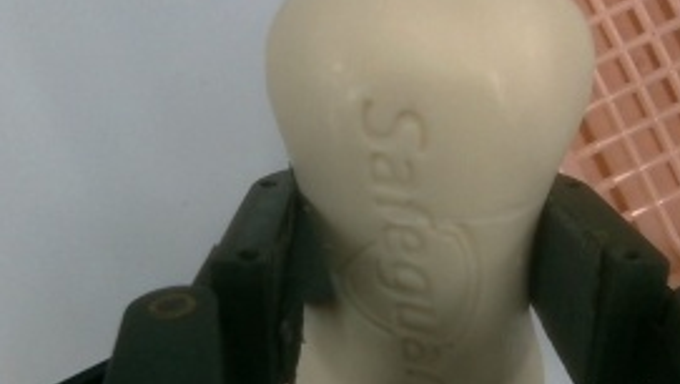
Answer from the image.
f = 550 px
<question>Give the depth of pixel (13, 41) relative to the camera.</question>
<answer>16.6 cm</answer>
<question>Pixel (538, 53) and pixel (234, 79): how much farther off is the second one?</question>
<answer>8.5 cm</answer>
<question>For this image, determine the depth of the cream soap bar located at (432, 184).</question>
<answer>7.8 cm</answer>
<question>Checking: how far is pixel (678, 36) from my camera right now?</question>
<answer>13.8 cm</answer>
<question>At what distance from the camera does pixel (207, 307) appear?</question>
<answer>6.8 cm</answer>
